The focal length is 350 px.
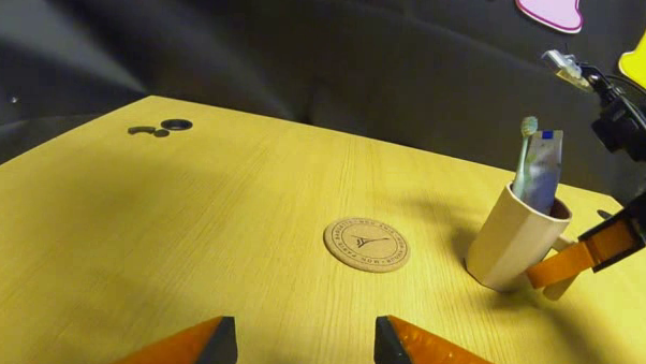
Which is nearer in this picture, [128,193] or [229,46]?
[128,193]

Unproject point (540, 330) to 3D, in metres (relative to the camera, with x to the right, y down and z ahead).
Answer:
(0.204, 0.159, 0.247)

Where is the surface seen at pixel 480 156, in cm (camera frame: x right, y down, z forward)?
(31.6, -5.6, 63.7)

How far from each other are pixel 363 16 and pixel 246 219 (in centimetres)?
40.5

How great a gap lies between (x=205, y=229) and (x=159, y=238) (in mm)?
48

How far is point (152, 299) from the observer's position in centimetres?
22.0

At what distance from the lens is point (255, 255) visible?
0.971ft

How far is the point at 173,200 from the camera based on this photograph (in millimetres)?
345

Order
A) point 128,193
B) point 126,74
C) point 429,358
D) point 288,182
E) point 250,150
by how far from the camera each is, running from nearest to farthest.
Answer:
1. point 429,358
2. point 128,193
3. point 288,182
4. point 250,150
5. point 126,74

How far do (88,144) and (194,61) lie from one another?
27.6 centimetres

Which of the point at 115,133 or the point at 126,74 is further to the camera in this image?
the point at 126,74

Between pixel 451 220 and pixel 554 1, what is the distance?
0.469m

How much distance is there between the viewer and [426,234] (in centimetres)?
37.9

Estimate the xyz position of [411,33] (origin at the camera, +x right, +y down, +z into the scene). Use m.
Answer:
(0.148, -0.274, 0.503)

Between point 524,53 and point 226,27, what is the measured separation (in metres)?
0.528

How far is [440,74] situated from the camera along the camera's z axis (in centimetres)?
54.5

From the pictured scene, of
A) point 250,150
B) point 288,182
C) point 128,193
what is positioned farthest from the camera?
point 250,150

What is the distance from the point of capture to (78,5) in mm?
449

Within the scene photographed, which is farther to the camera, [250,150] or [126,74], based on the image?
[126,74]

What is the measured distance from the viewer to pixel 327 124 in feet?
2.125

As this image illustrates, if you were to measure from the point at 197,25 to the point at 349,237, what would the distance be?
19.39 inches

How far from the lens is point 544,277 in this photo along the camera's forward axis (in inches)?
10.14

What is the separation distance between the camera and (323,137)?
0.611 m
